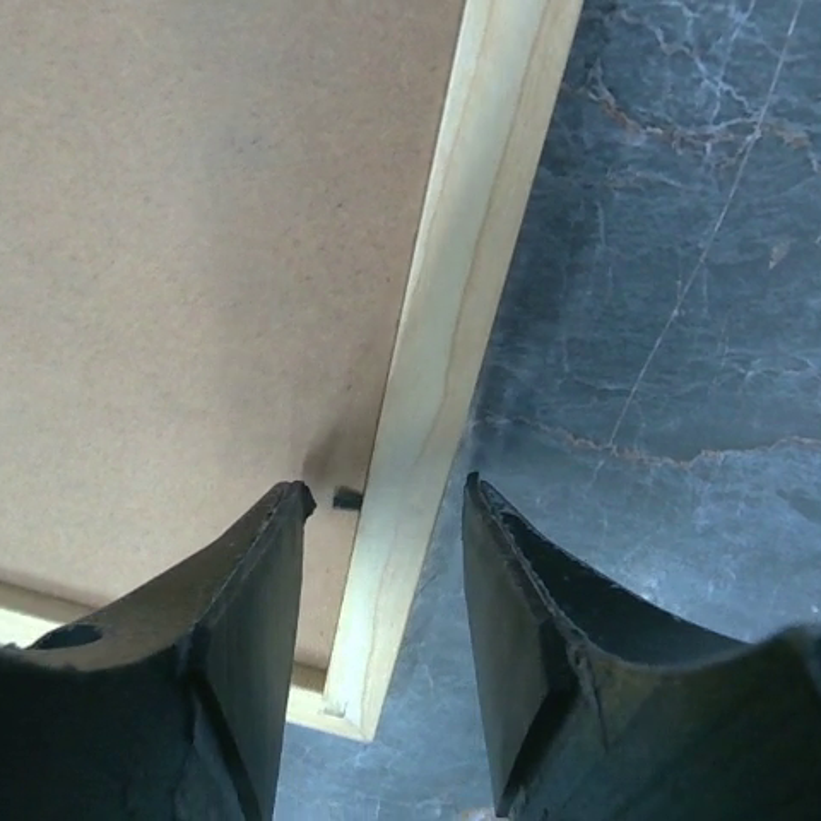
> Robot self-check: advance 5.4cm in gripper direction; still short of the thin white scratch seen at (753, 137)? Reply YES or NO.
NO.
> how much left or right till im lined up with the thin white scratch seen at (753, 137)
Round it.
Something like 6cm to the right.
